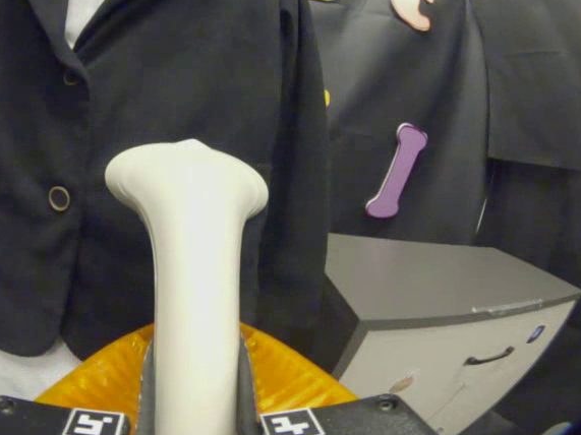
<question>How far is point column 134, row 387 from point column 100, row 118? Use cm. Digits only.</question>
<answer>25.3</answer>
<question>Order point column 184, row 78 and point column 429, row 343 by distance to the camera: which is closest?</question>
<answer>point column 184, row 78</answer>
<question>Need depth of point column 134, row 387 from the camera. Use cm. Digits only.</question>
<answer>8.3</answer>
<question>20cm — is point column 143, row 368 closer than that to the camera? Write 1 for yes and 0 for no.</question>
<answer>1</answer>
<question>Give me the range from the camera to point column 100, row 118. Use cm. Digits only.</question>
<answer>23.7</answer>
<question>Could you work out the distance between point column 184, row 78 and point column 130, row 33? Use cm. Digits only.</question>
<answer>7.8</answer>
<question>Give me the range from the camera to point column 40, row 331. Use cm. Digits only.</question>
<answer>22.4</answer>
